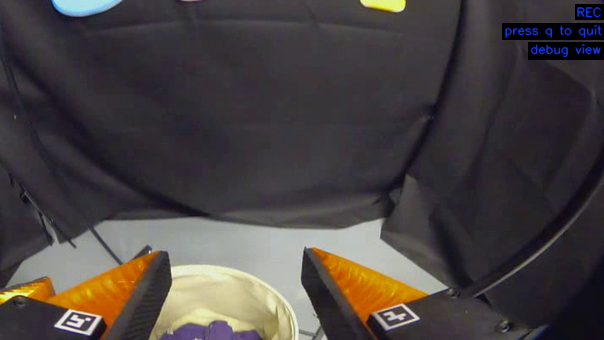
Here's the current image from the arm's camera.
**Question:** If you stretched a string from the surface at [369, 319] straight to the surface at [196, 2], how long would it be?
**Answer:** 700 mm or so.

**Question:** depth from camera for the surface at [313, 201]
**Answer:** Maybe 1162 mm.

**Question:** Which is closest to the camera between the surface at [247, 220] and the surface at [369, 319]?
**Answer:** The surface at [369, 319] is nearer the lens.

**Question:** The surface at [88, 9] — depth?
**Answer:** Depth: 414 mm.

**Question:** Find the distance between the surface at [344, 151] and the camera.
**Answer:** Looks like 954 mm.

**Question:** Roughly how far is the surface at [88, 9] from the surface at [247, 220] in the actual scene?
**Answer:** The distance is about 1066 mm.

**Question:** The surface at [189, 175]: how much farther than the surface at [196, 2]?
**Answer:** That's about 400 mm.

